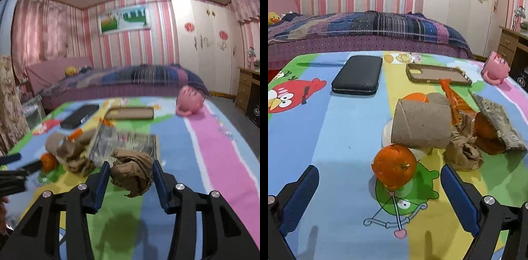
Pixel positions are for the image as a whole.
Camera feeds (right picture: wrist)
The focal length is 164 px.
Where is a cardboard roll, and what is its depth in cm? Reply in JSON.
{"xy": [421, 124], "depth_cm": 14.3}
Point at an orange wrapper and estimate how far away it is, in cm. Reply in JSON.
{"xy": [455, 103], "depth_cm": 22.1}
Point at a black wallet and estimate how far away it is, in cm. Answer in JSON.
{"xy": [358, 78], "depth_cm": 28.8}
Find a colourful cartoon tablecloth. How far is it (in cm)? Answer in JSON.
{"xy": [336, 140], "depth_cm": 19.3}
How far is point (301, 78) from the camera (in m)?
0.32
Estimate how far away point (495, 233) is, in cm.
4.3
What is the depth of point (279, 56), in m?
1.02
